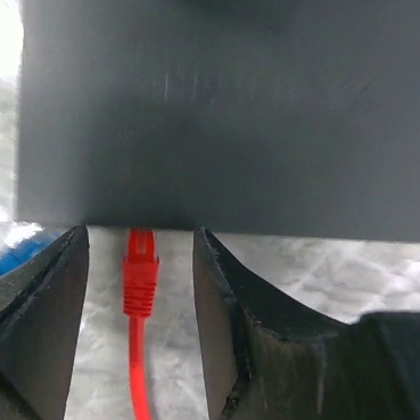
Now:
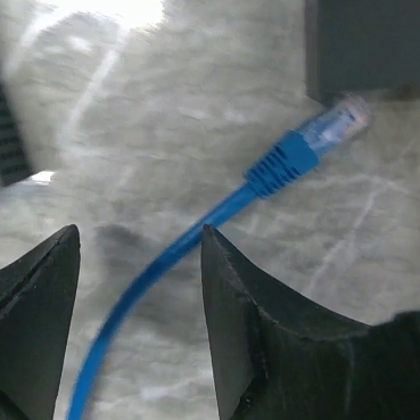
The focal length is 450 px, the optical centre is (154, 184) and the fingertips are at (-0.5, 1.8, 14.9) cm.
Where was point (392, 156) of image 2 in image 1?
[101, 287]
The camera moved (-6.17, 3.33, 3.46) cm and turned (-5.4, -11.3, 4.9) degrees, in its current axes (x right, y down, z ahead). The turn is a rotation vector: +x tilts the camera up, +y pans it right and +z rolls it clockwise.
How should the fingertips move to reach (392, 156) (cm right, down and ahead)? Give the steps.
Same point in image 1: (101, 287)
Lens distortion: small
Without the rotation = (101, 287) rotated by (5.4, 11.3, -4.9) degrees = (197, 243)
Parallax in x = 197 - 392 = -195 px
Pixels from centre = 197 - 154 = 43 px
Depth = (focal length * move right - pixels from centre * move ahead) / parallax = (450 * (-6.17) - 43 * 3.46) / (-195) = (-2776.5 - 148.78) / (-195) = -2925.28 / (-195) = 15.0 cm
Right of the camera = (x - centre x) * depth / focal length = (392 - 154) * 15.0 / 450 = 7.9 cm
Down from the camera = (y - centre y) * depth / focal length = (156 - 184) * 15.0 / 450 = -0.9 cm
From the fingertips = (right, down, depth) - fingertips = (7.9, -0.9, 15.0) - (-0.5, 1.8, 14.9) = (8.4, -2.7, 0.1) cm
Would the fingertips close on that exact spot? no
